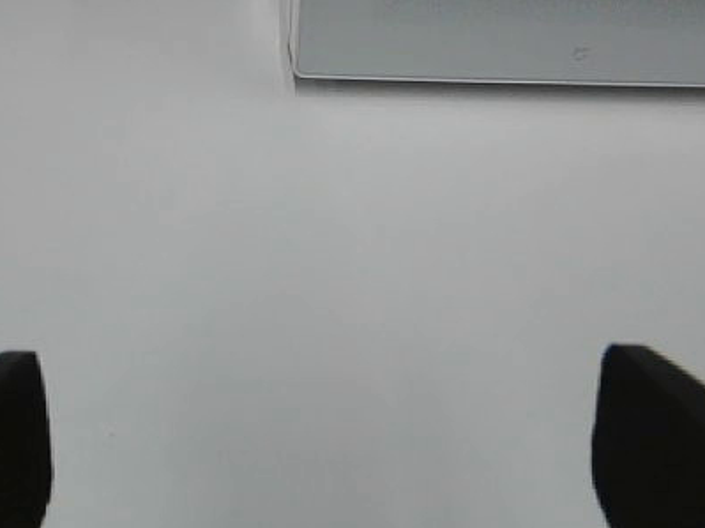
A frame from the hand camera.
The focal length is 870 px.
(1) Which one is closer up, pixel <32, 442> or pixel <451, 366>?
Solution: pixel <32, 442>
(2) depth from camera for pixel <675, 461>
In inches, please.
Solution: 4.0 in
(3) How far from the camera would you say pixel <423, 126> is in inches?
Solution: 19.7 in
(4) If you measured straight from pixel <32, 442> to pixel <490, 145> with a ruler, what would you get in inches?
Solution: 16.1 in
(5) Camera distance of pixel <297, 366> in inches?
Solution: 15.8 in
